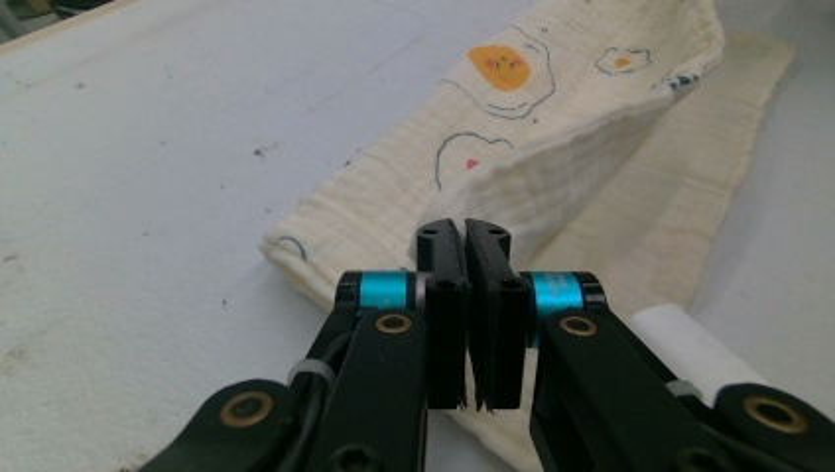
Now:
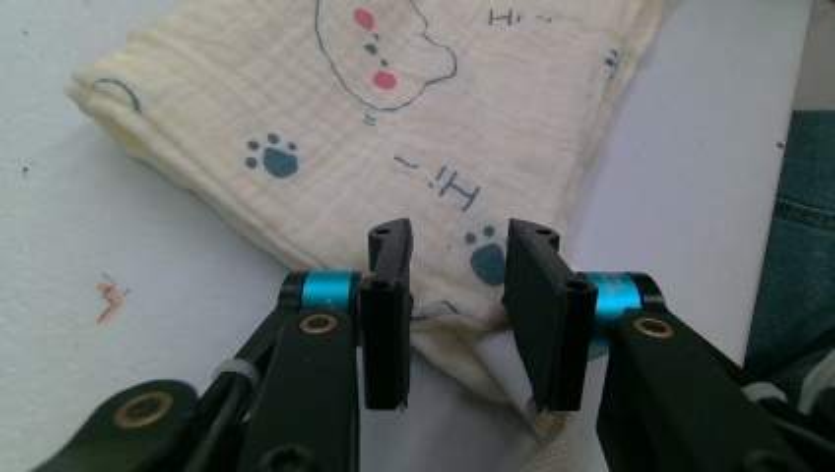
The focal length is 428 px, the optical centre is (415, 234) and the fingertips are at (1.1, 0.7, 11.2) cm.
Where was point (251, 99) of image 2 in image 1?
[386, 241]
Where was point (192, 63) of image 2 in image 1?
[342, 218]
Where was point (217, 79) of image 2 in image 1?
[361, 228]
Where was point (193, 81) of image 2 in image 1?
[343, 232]
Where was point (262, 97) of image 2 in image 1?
[395, 238]
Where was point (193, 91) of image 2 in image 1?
[343, 239]
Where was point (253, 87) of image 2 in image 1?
[387, 231]
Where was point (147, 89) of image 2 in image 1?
[311, 241]
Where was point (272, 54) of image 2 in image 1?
[403, 203]
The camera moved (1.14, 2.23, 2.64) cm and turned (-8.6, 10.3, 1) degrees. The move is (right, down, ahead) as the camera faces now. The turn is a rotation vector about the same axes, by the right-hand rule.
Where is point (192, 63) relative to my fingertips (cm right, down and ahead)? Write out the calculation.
In image 1: (342, 218)
Lens distortion: small
Corrected for the turn = (342, 218) rotated by (8.6, -10.3, -1) degrees = (256, 152)
Parallax in y = 152 - 63 = 89 px
Pixels from centre = 152 - 234 = -82 px
Depth = (focal length * move down - pixels from centre * move ahead) / parallax = (428 * 2.23 - (-82) * 2.64) / 89 = (954.44 - (-216.48)) / 89 = 1170.92 / 89 = 13.2 cm
Right of the camera = (x - centre x) * depth / focal length = (192 - 415) * 13.2 / 428 = -6.9 cm
Down from the camera = (y - centre y) * depth / focal length = (63 - 234) * 13.2 / 428 = -5.3 cm
From the fingertips = (right, down, depth) - fingertips = (-6.9, -5.3, 13.2) - (1.1, 0.7, 11.2) = (-8.0, -6.0, 2.0) cm
Would closing now pinch that exact spot? no
